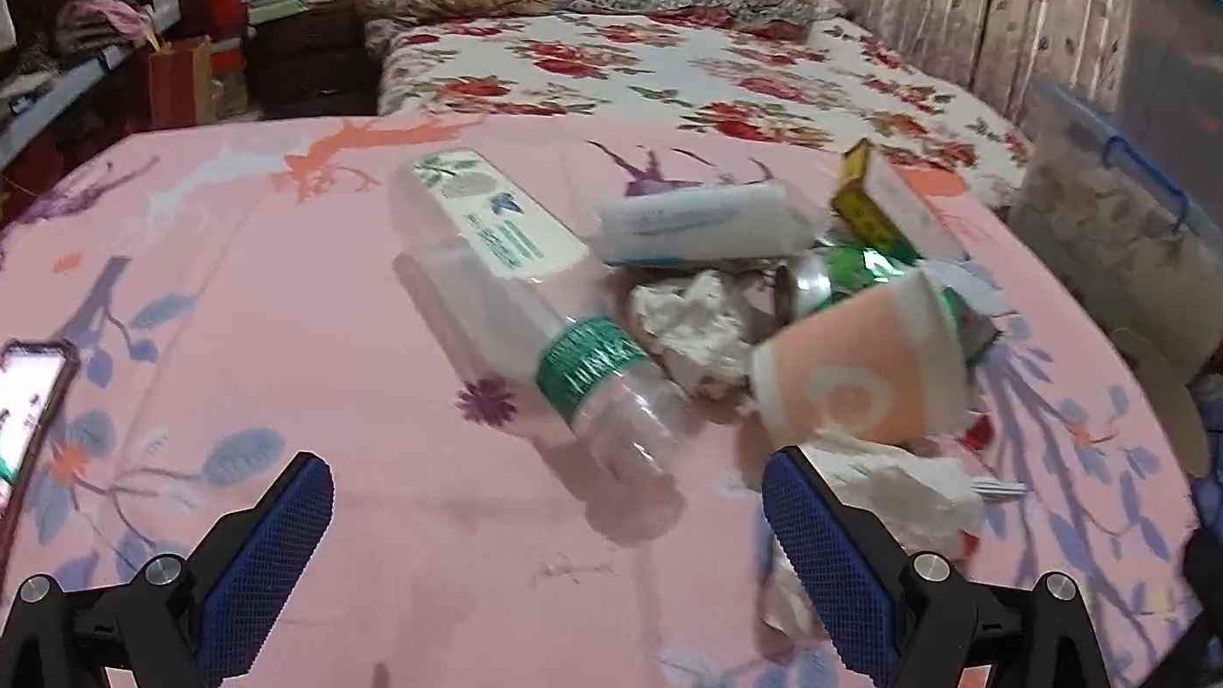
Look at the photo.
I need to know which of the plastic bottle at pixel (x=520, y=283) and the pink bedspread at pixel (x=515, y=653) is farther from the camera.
the plastic bottle
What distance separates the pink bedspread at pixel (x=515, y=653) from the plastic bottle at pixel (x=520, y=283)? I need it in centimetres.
14.2 cm
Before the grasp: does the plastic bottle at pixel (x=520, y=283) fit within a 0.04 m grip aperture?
no
